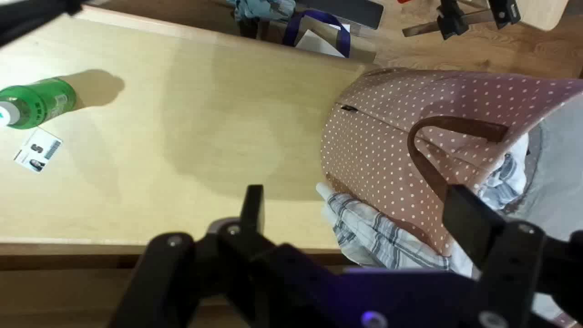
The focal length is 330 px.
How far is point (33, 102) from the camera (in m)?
0.505
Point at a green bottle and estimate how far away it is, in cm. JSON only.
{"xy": [33, 103], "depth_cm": 50.4}
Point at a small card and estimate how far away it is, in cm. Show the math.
Location: (41, 145)
Endpoints: (26, 168), (49, 133)
Size in pixels = sqrt((49 - 26)^2 + (168 - 133)^2) = 42 px
Real size: about 8.7 cm
Distance = focal length * real size / size in pixels = 330 * 8.7 / 42 = 68.4 cm
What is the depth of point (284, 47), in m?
0.738
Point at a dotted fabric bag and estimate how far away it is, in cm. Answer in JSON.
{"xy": [393, 97], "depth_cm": 60.0}
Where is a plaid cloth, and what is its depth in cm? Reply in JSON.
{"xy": [377, 245], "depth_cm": 53.2}
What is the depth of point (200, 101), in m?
0.715
